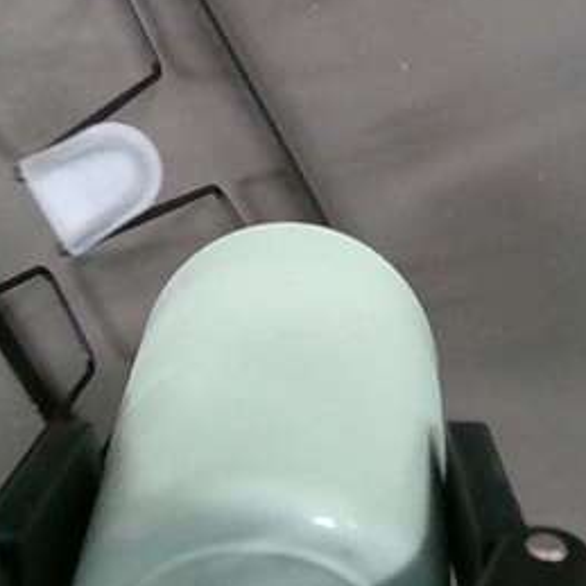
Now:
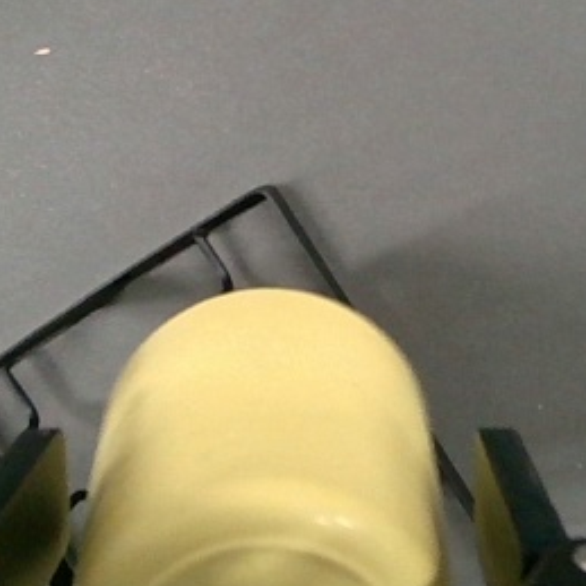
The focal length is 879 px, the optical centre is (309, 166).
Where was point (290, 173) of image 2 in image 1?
out of view
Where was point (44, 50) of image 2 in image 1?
out of view
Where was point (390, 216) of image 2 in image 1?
out of view
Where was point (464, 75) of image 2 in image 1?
out of view
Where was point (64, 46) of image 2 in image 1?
out of view
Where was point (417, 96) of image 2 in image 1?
out of view
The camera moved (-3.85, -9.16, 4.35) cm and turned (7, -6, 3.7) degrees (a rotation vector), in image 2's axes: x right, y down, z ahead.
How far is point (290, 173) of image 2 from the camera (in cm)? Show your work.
Same point in image 1: out of view, so can't triangulate
Depth by eye ~ 27.3 cm
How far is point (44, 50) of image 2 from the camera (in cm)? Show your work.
Same point in image 1: out of view, so can't triangulate
Depth by eye ~ 28.0 cm
